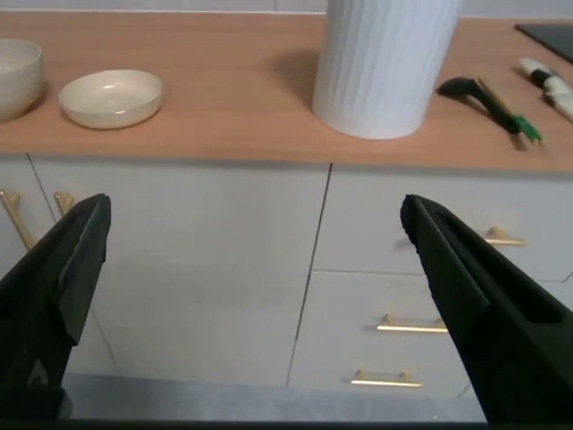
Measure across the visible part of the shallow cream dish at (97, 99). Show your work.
Actual span ~ 12.3 cm
Edge pixels: (59, 99), (162, 99)
Apparent span = 162 - 59 = 103 px
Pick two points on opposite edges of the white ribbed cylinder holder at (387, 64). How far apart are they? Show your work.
Actual span ~ 12.5 cm
Edge pixels: (320, 54), (438, 73)
Apparent span = sqrt((438 - 320)**2 + (73 - 54)**2) = 120 px
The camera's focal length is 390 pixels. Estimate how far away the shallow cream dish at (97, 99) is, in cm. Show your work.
Depth = focal length * actual span / apparent span = 390 * 12.3 / 103 = 46.6 cm
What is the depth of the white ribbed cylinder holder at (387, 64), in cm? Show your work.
Depth = focal length * actual span / apparent span = 390 * 12.5 / 120 = 40.6 cm
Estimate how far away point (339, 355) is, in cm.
74.8
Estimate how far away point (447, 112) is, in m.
0.495
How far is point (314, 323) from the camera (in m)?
0.674
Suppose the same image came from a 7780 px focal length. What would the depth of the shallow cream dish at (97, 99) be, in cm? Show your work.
Depth = focal length * actual span / apparent span = 7780 * 12.3 / 103 = 929.1 cm
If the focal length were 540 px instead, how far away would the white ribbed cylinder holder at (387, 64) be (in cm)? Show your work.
Depth = focal length * actual span / apparent span = 540 * 12.5 / 120 = 56.2 cm
